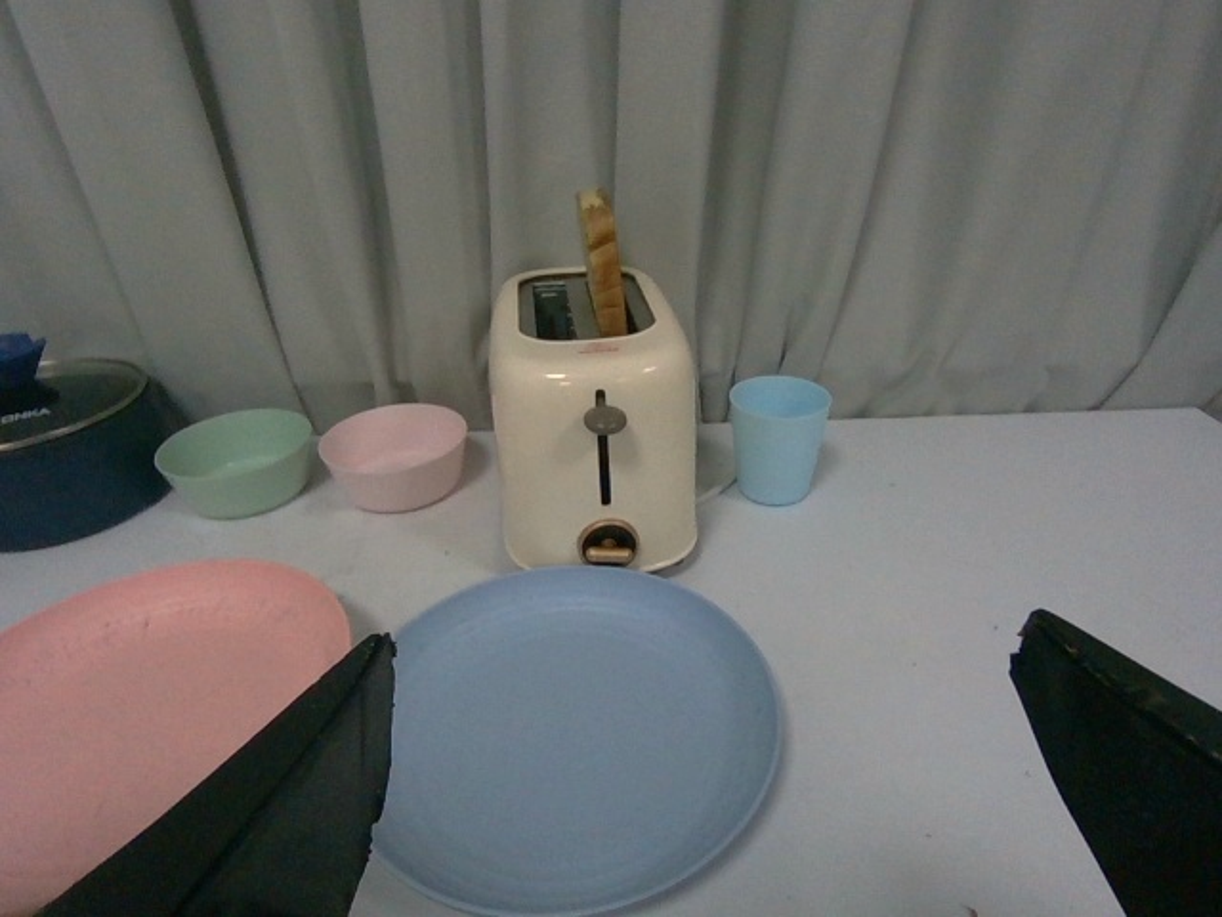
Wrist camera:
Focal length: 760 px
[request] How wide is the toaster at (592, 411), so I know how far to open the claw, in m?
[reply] 0.127 meters
